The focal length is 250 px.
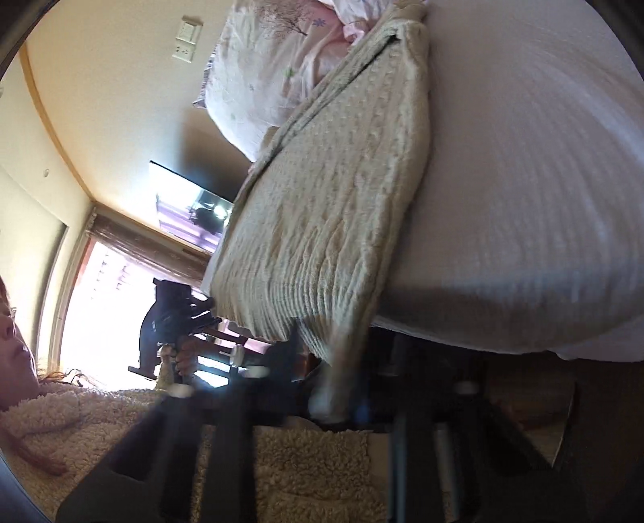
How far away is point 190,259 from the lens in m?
2.650

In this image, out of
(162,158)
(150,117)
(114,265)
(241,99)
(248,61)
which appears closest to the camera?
(248,61)

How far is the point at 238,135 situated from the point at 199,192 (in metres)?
0.573

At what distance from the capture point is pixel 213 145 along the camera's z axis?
3.199 feet

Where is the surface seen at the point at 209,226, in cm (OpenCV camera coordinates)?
(-66.8, -22.1, 137.6)

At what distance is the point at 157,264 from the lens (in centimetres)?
252.2

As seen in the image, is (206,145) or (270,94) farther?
(206,145)

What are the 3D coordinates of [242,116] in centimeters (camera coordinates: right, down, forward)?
(-20.2, -38.1, 53.7)

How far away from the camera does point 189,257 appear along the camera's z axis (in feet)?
8.696

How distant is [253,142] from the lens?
61.6 cm

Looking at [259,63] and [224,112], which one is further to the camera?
[224,112]

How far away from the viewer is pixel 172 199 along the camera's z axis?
3.952 feet

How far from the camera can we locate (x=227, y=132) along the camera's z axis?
62.8 cm

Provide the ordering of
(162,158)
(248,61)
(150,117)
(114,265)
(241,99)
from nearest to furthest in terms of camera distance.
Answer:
(248,61) → (241,99) → (150,117) → (162,158) → (114,265)

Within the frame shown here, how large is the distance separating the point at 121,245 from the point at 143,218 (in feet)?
1.882

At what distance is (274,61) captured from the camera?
14.92 inches

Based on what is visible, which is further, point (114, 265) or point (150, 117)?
point (114, 265)

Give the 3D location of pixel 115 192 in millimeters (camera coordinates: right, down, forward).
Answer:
(-1959, -681, 1682)

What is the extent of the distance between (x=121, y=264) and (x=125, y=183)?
7.913ft

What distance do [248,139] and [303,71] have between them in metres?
0.295

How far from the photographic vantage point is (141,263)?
2561mm

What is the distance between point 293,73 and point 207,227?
1.197 m

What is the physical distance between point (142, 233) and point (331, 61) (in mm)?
3121
